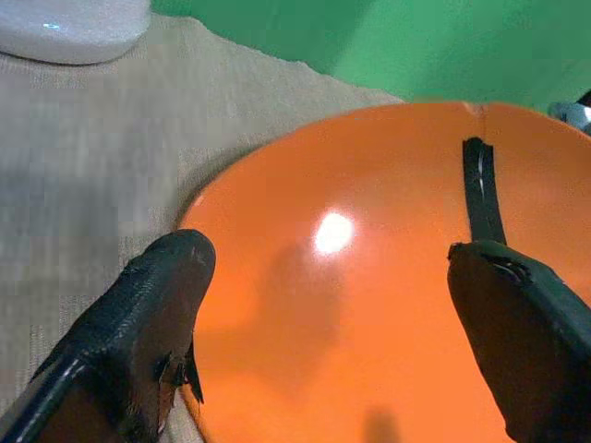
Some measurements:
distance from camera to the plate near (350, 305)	0.154 m
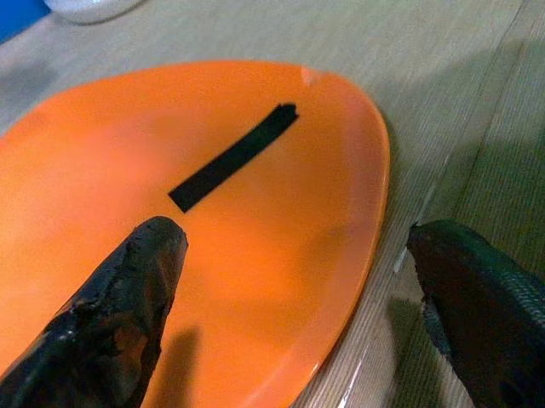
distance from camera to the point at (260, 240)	0.136 m
